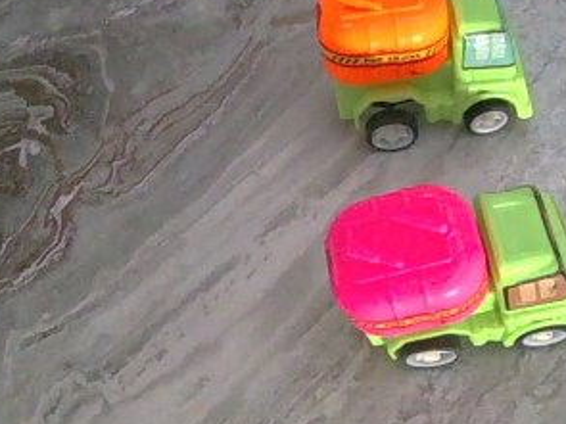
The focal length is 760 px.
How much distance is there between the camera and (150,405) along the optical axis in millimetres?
169

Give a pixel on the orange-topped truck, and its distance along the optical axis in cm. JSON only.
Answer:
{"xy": [403, 48], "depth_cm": 16.4}

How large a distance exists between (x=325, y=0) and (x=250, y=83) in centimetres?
4.3

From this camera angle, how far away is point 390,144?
0.611ft

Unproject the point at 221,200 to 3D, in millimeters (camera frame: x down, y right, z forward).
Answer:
(-3, -16, 191)

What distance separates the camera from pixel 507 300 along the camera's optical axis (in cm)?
14.2

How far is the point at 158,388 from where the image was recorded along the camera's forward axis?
0.170 meters

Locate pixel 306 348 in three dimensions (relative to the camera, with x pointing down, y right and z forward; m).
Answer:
(0.030, 0.005, 0.168)

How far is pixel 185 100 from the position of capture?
0.687ft

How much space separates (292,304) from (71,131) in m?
0.084

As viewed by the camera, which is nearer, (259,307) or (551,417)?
(551,417)

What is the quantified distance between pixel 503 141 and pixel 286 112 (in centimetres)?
5.6

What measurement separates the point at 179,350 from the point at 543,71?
4.51 inches

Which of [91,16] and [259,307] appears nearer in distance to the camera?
[259,307]

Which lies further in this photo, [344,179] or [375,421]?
[344,179]

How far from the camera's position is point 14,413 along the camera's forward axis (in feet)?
0.570

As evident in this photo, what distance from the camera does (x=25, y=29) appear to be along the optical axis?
23.6 centimetres

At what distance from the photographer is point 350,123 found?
0.195m

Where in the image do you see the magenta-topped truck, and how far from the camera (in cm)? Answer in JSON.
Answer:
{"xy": [442, 263], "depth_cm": 13.5}
